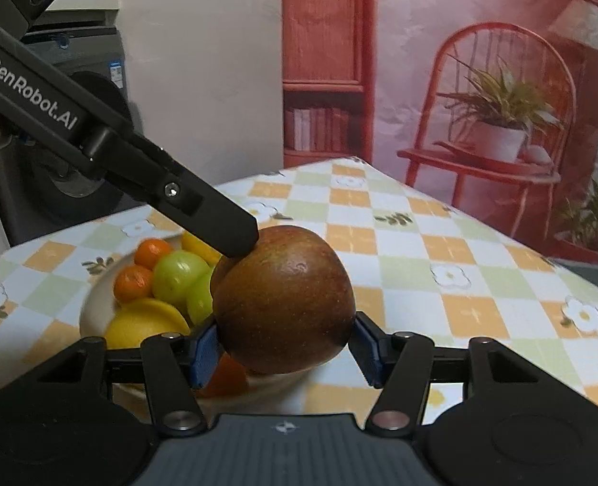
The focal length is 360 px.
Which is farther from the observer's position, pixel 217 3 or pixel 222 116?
pixel 222 116

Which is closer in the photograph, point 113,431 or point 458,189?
point 113,431

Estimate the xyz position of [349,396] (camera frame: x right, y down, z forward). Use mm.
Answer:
(32, 97, 209)

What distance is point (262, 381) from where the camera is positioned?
204 mm

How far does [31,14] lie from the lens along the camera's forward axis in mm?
118

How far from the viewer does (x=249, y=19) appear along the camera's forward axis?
3.093 feet

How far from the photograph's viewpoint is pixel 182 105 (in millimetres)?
1121

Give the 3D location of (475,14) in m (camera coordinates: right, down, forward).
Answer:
(0.393, -0.491, 0.587)

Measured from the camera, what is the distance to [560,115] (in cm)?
65.5

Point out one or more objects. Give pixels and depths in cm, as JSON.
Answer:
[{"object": "pale bowl", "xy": [90, 314], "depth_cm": 22.9}, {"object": "large reddish-brown apple", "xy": [285, 302], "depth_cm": 11.4}]

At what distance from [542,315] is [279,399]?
24.5 cm

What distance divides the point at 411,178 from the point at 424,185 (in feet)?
0.120

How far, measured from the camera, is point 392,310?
280mm

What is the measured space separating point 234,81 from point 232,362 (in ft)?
3.468

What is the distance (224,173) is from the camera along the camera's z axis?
4.020 feet

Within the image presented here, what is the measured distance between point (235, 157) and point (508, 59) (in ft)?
2.962

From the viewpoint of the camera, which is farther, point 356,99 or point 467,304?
point 356,99

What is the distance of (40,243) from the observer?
0.349 metres
